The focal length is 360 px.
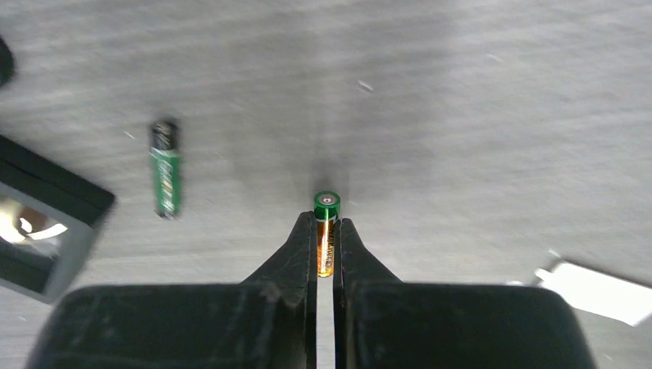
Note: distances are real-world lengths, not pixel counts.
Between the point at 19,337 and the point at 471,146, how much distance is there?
296mm

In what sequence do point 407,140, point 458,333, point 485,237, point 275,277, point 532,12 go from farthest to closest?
point 485,237
point 407,140
point 532,12
point 275,277
point 458,333

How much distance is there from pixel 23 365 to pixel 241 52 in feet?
0.929

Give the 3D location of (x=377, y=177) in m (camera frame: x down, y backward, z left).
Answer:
(-0.003, -0.148, -0.022)

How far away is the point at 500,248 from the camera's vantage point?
0.164 metres

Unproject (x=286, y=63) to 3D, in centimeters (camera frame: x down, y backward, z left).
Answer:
(-4.2, -12.5, 1.4)

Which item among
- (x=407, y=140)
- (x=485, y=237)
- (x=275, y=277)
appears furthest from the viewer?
(x=485, y=237)

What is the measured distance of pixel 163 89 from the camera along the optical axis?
0.133 meters

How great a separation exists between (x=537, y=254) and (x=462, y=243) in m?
0.038

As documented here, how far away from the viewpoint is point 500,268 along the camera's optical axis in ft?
0.563

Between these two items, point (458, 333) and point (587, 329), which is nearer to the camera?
point (458, 333)

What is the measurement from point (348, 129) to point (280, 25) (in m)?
0.044

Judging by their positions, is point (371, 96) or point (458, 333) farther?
point (371, 96)

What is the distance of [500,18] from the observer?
11.2 cm

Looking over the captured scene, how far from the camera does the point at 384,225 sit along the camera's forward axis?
161 mm

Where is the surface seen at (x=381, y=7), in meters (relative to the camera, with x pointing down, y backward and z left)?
(-0.057, -0.113, -0.018)

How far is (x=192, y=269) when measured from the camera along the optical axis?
0.612 feet

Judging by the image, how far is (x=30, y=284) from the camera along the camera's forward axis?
6.85 inches

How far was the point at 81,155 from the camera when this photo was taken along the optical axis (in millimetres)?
152

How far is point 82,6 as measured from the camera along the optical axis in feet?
0.391

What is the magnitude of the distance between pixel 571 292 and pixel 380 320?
0.635ft

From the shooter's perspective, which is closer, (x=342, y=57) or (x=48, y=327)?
(x=48, y=327)
